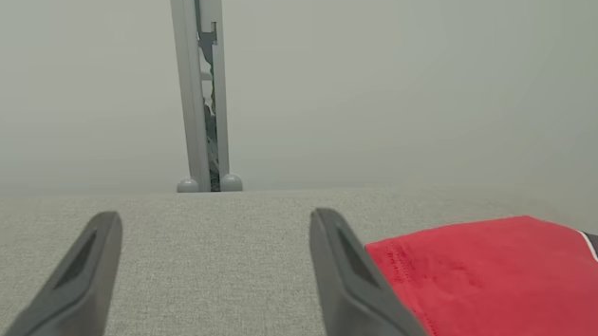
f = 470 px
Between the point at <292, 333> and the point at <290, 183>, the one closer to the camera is the point at <292, 333>.
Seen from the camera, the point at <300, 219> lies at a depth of 18.1 inches.
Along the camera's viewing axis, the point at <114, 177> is 31.3 inches out.
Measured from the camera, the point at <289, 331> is 12.8 inches away.
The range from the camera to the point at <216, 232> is 17.1 inches.
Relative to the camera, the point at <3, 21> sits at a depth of 26.3 inches.
